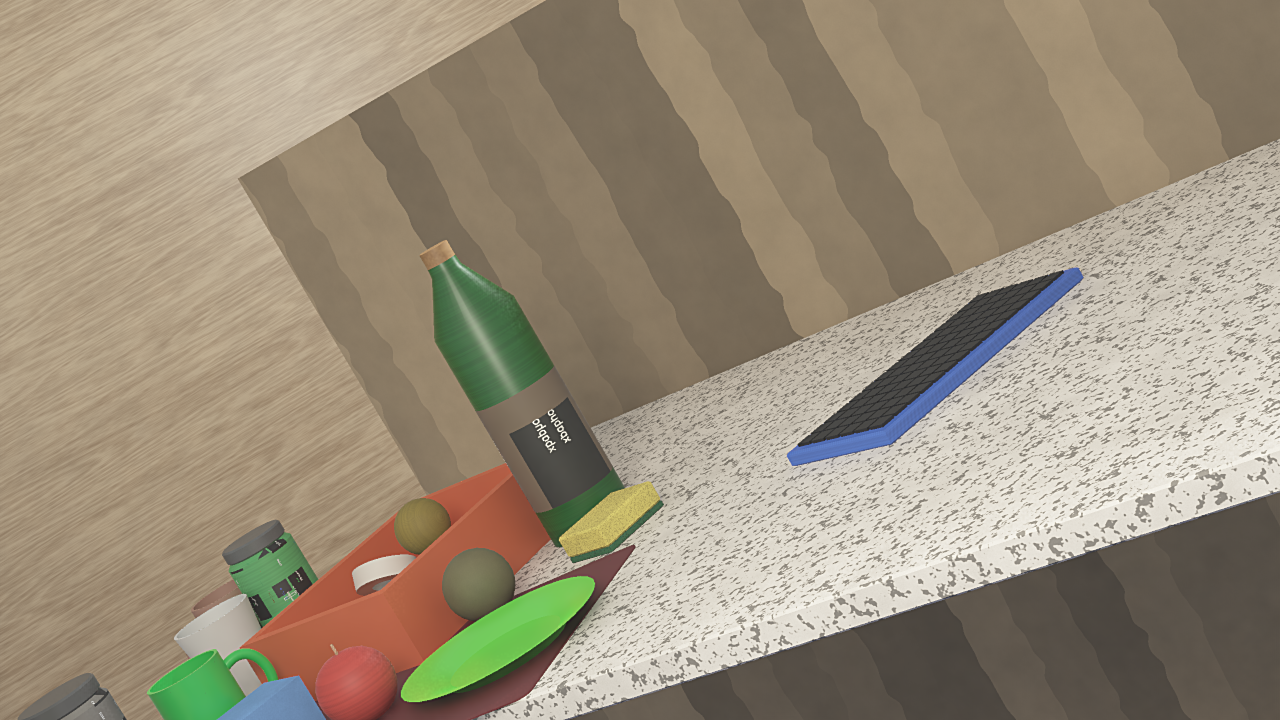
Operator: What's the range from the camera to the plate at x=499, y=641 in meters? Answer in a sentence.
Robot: The camera is 1.83 metres from the plate at x=499, y=641.
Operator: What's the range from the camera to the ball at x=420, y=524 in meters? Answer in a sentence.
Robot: The camera is 2.09 metres from the ball at x=420, y=524.
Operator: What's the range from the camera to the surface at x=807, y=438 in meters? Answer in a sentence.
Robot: The camera is 1.87 metres from the surface at x=807, y=438.
